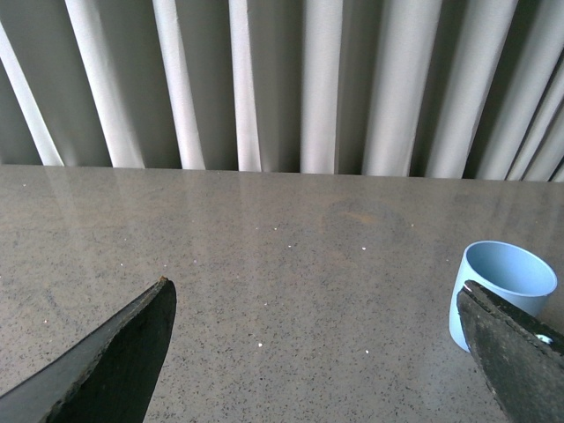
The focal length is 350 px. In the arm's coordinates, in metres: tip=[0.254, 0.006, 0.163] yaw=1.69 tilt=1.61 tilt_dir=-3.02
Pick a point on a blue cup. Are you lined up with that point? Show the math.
Blue cup: pixel (504, 268)
Spot straight below the gripper: below the image
Gap right in the image ≈ 0.228 m
Gap up in the image ≈ 0.215 m
Image right, in the arm's axes = (cos(yaw), sin(yaw)) = (cos(1.69), sin(1.69)) = (-0.119, 0.993)
Image up, in the arm's axes = (-sin(yaw), cos(yaw)) = (-0.993, -0.119)
Move = gap right × image right + gap up × image up = 0.228 × (-0.119, 0.993) + 0.215 × (-0.993, -0.119) = (-0.241, 0.201) m
Target = tip + move = (0.254, 0.006) + (-0.241, 0.201) = (0.013, 0.207) m
Distance to move = √((-0.241)² + 0.201²) = 0.314 m
Lined up (within 0.02 m)? 0.314 ≥ 0.02, so no
